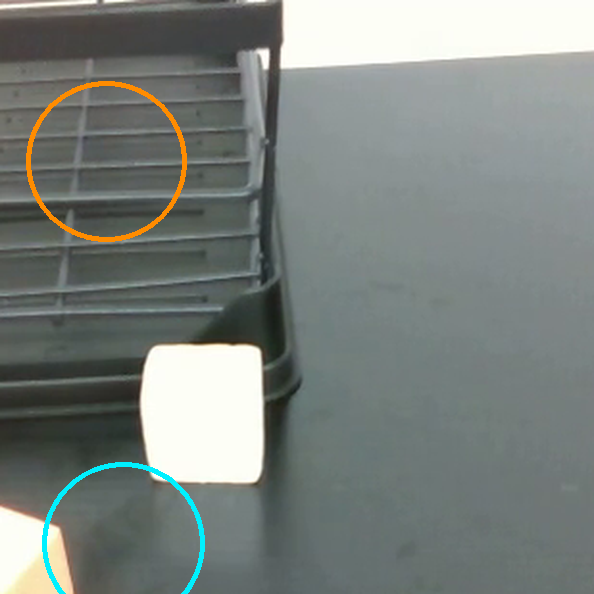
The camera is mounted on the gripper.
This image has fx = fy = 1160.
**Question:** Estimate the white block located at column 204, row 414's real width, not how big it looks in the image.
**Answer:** 3.9 cm

